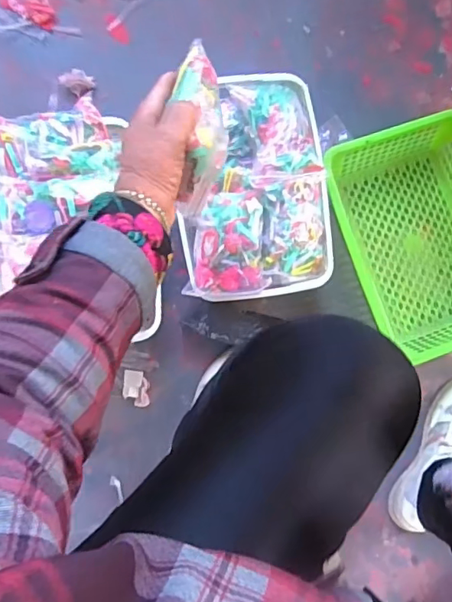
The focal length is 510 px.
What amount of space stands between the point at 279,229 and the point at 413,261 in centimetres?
25.1

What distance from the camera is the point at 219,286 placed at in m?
0.652

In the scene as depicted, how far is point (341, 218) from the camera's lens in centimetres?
71.1

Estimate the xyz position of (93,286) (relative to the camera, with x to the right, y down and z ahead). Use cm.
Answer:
(-9.1, -1.0, 37.0)

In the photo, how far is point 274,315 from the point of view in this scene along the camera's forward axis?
747mm

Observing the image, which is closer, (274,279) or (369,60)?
(274,279)

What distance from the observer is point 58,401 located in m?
0.334

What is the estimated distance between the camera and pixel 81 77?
78.1 cm

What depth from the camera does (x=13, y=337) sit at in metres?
0.335

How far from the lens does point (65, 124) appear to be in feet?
2.163

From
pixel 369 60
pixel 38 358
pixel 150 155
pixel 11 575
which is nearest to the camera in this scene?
pixel 11 575

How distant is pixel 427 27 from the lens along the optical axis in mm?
821

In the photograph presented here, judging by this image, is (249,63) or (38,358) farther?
(249,63)

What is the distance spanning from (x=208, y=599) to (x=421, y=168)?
2.435 ft

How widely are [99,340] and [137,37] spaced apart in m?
0.611

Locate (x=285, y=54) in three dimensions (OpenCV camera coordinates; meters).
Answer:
(0.097, -0.387, 0.809)

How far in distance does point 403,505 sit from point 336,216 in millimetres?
433

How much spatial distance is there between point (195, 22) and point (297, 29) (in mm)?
160

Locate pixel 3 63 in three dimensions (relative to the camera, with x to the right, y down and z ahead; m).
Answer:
(-0.324, -0.349, 0.806)

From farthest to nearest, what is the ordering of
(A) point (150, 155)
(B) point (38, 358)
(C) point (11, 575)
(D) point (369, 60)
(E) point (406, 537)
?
(D) point (369, 60), (E) point (406, 537), (A) point (150, 155), (B) point (38, 358), (C) point (11, 575)

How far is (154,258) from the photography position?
0.421m

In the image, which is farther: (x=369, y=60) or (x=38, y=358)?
(x=369, y=60)

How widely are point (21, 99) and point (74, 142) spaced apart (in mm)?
201
